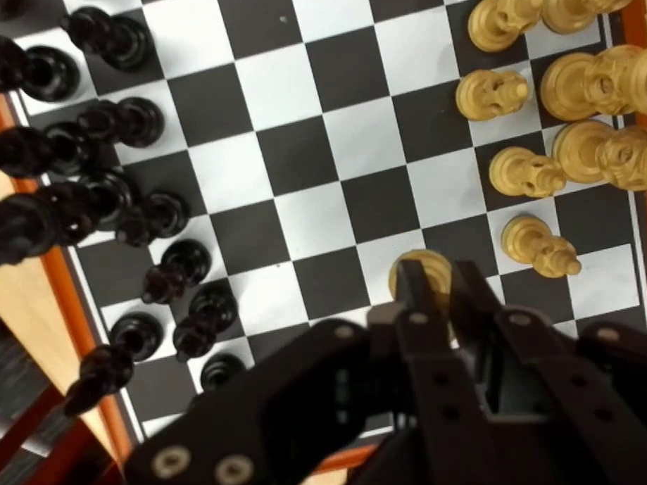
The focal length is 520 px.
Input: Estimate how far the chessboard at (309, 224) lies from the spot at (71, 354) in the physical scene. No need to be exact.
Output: Around 18 cm, point to point.
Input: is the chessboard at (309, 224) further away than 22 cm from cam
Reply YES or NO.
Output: YES
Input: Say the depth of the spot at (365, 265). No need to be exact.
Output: Somewhere near 31 cm.
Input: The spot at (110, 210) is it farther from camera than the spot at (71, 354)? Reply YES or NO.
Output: NO
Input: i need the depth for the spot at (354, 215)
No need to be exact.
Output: Depth: 31 cm.
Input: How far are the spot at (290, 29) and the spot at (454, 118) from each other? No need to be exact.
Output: Looks like 10 cm.
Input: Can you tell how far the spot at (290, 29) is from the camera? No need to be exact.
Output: About 29 cm.
